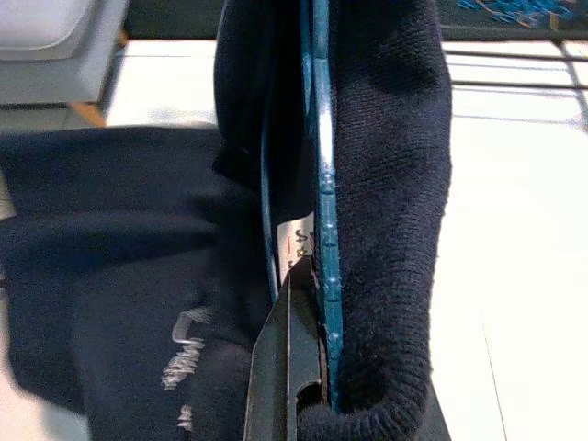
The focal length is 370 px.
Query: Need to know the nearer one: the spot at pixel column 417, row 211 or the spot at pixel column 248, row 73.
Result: The spot at pixel column 417, row 211
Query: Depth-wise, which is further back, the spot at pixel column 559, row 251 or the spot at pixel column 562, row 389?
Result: The spot at pixel column 559, row 251
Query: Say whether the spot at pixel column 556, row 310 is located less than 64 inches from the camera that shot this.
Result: Yep
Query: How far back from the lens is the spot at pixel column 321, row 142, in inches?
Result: 3.3 inches
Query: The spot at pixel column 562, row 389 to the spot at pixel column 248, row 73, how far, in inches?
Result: 33.3 inches
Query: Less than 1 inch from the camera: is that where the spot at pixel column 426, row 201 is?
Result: Nope
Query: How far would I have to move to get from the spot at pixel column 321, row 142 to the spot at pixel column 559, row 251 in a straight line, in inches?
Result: 39.0 inches
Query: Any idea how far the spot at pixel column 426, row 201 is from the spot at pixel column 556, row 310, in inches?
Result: 35.5 inches
